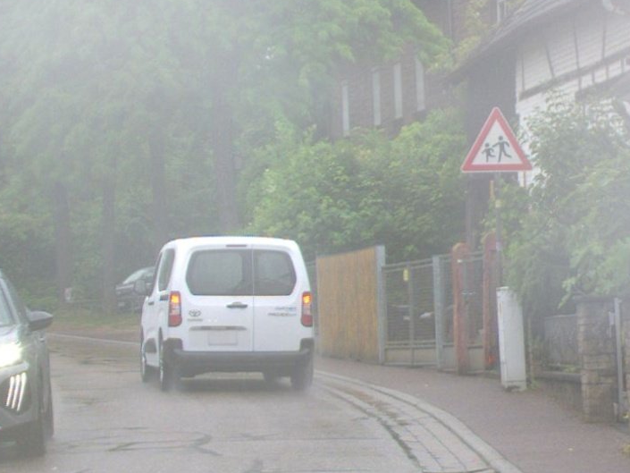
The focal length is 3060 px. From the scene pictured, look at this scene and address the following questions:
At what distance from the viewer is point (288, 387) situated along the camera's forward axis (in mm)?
34969

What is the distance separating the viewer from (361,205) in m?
51.3

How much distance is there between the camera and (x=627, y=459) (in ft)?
72.8

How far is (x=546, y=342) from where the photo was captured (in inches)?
1272

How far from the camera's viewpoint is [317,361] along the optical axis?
34934mm

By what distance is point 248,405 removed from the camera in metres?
30.7

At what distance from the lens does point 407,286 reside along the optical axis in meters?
43.2

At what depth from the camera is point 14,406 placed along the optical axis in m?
24.8

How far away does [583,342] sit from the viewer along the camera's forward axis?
30.2 m
